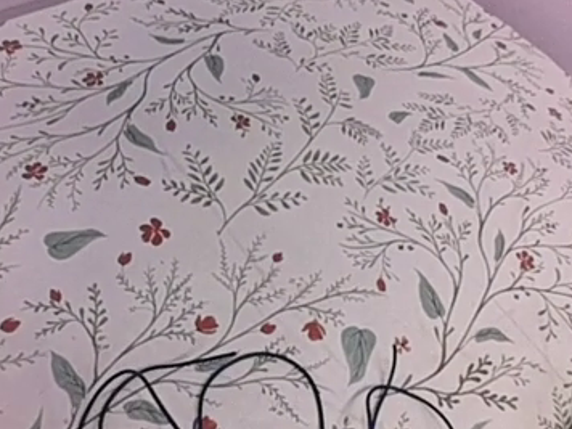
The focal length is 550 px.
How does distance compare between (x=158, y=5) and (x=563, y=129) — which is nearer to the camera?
(x=158, y=5)

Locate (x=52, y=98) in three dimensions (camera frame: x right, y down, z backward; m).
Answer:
(-0.153, -0.075, -0.331)

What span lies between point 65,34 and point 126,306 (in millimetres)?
230

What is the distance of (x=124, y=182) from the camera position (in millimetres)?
306

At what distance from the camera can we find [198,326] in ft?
0.867

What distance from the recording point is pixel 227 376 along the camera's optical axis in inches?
9.93

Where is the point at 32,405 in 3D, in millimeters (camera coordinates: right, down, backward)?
(-112, 86, -218)

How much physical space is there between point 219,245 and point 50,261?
3.59 inches

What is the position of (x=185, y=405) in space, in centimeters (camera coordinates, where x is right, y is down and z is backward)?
(-4.6, 8.8, -23.8)

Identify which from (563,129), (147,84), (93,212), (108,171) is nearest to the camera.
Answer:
(93,212)

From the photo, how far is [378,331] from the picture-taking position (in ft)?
0.947

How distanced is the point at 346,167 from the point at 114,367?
0.197 metres

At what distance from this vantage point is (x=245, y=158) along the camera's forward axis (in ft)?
1.119

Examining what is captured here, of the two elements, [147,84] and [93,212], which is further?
[147,84]

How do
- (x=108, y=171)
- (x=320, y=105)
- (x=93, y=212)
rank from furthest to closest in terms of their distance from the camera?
(x=320, y=105)
(x=108, y=171)
(x=93, y=212)

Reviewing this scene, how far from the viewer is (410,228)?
340mm

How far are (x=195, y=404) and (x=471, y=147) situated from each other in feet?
0.948

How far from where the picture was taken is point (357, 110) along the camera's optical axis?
15.75 inches

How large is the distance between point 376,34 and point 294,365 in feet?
1.089

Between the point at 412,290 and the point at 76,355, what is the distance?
18.7cm

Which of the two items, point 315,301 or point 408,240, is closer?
point 315,301

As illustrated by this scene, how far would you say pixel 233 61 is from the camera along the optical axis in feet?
1.307

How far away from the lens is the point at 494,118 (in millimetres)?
445
